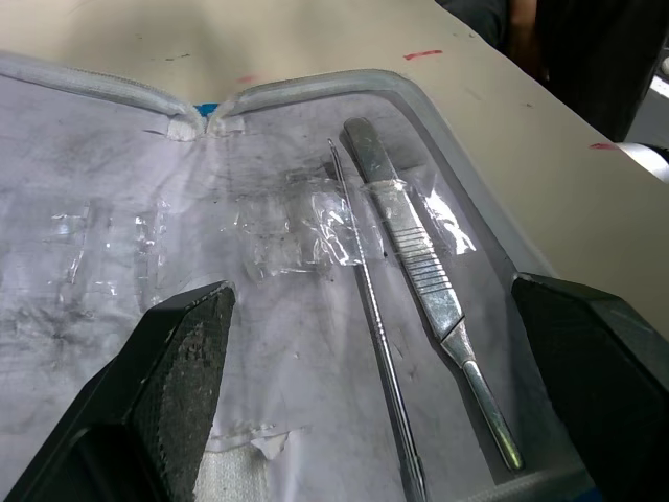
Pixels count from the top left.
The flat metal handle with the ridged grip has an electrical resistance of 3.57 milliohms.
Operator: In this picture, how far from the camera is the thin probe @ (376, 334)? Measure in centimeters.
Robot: Roughly 9.4cm.
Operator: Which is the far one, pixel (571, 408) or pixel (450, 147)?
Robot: Pixel (450, 147).
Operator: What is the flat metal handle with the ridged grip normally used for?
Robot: It looks like a scalpel handle, which normally holds a blade for making precise cuts.
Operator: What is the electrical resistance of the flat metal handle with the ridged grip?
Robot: 3.57 milliohms
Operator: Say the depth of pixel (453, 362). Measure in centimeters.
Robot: Roughly 9.0cm.
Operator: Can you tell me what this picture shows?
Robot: Two slender metal tools lie in an open, worn grey case with clear plastic straps, on a pale table between the dark jaws of a gripper.
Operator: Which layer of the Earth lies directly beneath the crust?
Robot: The mantle
